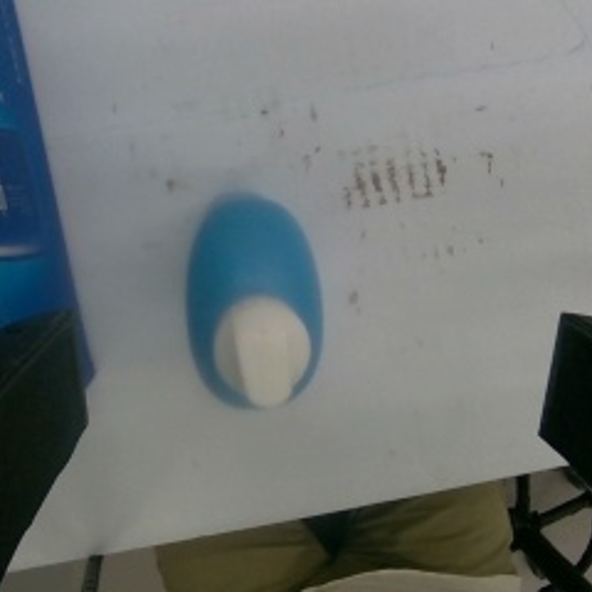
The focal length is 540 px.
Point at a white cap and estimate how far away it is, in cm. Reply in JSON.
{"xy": [260, 334], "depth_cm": 17.5}
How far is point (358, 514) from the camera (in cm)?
61.0
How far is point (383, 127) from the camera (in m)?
0.353
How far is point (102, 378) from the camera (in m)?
0.371
